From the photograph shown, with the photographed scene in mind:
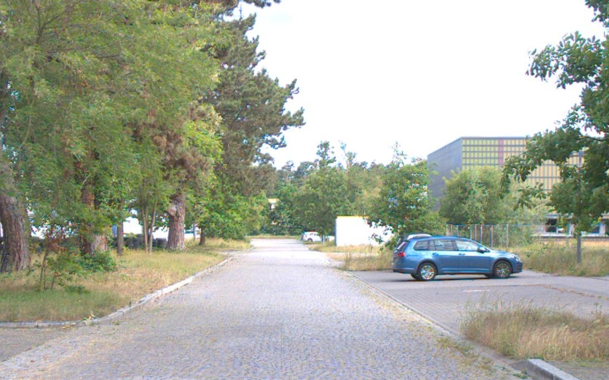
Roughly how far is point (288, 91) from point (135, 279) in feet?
95.7

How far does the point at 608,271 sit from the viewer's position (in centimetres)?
3532

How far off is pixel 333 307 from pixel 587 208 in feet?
27.0

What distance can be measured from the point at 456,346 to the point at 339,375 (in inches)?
151

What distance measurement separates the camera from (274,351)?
42.2 feet

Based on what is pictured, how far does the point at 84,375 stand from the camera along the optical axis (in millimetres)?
10887

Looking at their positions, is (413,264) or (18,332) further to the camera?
(413,264)

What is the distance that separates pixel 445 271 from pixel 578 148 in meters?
20.3

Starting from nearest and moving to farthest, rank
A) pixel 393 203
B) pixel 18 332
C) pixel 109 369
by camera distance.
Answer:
pixel 109 369 < pixel 18 332 < pixel 393 203

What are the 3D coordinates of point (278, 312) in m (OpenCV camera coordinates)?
(-0.51, 2.31, 19.31)

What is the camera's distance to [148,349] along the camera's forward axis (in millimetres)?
13288

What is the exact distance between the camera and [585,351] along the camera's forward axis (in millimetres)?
11866

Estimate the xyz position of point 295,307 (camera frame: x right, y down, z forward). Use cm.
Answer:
(-19, 241, 2110)

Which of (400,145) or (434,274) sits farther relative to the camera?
(400,145)

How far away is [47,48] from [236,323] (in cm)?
553

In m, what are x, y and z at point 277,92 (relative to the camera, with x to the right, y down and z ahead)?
(-1.54, -5.20, 55.22)

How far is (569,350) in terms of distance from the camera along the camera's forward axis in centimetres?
1184

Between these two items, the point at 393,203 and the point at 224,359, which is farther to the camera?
the point at 393,203

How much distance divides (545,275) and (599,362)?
24.4 meters

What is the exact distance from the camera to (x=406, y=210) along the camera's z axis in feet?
150

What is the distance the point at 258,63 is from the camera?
5678 centimetres

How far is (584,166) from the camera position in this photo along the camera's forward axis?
583 inches

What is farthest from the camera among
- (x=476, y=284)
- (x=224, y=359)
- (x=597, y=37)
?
(x=476, y=284)
